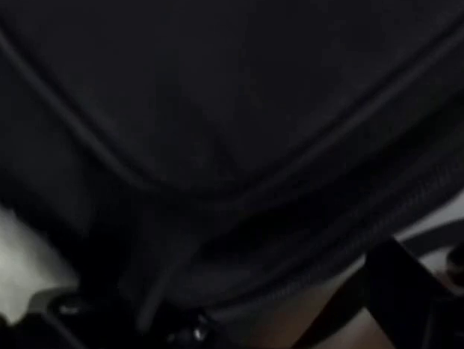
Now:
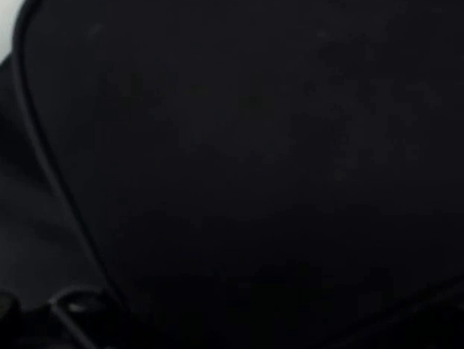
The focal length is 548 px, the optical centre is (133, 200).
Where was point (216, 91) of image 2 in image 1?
out of view
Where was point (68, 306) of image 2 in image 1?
on the gripper
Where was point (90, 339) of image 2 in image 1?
on the gripper
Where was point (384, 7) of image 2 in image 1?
out of view
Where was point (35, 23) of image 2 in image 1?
out of view
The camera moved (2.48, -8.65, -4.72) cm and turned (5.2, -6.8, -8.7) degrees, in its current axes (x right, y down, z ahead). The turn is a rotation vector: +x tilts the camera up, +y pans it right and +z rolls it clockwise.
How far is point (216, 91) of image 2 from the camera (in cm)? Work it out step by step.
Same point in image 1: out of view, so can't triangulate
Estimated depth ≈ 13.0 cm
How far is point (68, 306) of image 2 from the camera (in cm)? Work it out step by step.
Same point in image 1: it moves with the camera, so can't triangulate
Estimated depth ≈ 12.1 cm
